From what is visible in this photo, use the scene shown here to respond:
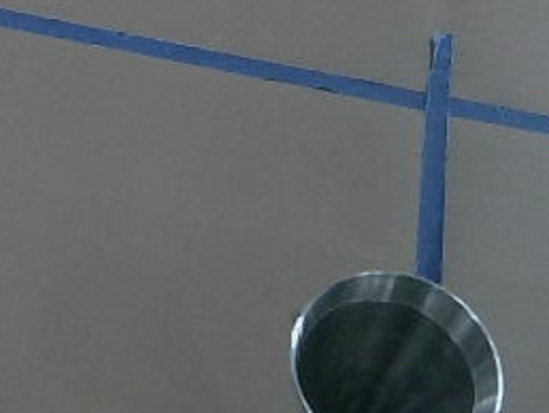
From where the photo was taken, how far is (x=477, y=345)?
22.8cm

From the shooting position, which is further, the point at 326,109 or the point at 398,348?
the point at 326,109

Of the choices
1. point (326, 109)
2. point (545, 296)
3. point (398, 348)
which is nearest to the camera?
point (398, 348)

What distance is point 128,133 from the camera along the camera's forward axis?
38.9 centimetres

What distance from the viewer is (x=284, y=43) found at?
0.427 metres

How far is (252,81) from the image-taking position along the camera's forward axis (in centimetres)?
41.3

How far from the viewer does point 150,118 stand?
39.5cm

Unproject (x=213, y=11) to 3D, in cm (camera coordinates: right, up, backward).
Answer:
(-2.7, 8.5, -43.2)

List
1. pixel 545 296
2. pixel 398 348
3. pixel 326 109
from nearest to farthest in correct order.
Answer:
pixel 398 348 → pixel 545 296 → pixel 326 109

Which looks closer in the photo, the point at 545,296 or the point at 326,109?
the point at 545,296

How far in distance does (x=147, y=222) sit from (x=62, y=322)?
0.051 meters

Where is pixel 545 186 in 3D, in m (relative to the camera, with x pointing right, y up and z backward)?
(0.109, 0.008, -0.404)

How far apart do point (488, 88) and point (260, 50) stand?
99 millimetres

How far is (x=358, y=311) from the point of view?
234mm

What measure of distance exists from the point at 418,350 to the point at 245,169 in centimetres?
16.3

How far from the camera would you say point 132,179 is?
377mm

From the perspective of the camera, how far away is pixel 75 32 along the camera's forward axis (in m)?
0.414

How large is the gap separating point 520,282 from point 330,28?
139 millimetres

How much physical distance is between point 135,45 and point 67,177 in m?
0.073

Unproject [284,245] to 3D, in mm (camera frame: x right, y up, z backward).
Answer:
(3, -15, -370)

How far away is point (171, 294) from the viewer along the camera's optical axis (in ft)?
1.152

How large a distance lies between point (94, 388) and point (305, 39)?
0.184m
